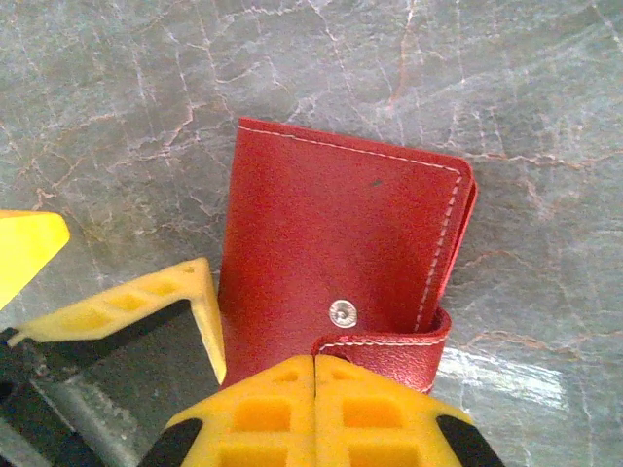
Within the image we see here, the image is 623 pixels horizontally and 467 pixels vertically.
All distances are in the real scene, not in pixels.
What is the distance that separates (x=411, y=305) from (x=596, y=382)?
2.33 inches

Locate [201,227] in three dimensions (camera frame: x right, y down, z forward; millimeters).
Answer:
(-46, -1, 154)

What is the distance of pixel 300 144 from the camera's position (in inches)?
4.42

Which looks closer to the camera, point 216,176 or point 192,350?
point 192,350

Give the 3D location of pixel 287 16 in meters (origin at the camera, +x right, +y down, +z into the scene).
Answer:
(-0.009, -0.069, 0.122)

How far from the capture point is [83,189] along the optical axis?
0.581 feet

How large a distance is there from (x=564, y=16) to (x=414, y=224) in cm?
6.4

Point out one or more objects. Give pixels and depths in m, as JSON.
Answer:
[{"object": "clasp strap", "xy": [389, 345], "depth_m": 0.095}]

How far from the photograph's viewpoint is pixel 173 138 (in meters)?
0.151

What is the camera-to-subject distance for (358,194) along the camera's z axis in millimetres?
107

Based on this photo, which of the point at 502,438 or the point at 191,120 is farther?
the point at 191,120

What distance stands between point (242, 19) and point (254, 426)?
124 mm

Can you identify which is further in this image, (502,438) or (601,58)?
(502,438)

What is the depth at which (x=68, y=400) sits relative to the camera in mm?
75

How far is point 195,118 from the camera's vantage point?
14.5 centimetres

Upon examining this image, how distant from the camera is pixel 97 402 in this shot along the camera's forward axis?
7.9cm

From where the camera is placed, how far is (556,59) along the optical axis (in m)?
0.097

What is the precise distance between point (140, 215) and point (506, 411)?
0.521 ft
